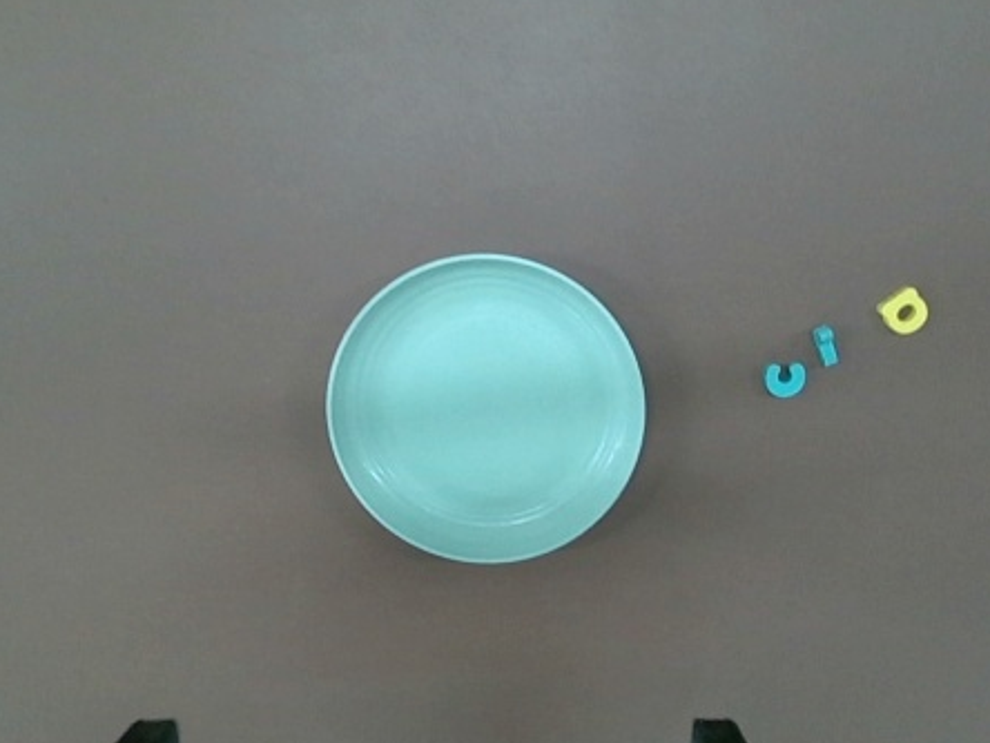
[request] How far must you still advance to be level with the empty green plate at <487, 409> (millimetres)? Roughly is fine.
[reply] 397
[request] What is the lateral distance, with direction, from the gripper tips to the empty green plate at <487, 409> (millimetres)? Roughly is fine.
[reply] right by 6
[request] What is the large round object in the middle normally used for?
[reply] Serving or holding food
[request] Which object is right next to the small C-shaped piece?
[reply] The small i-shaped piece
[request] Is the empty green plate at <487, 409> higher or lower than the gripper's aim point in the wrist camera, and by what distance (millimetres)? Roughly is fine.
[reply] up by 29
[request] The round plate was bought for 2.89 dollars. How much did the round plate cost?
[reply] The round plate cost 2.89 dollars.
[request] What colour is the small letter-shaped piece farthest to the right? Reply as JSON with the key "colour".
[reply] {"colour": "yellow"}
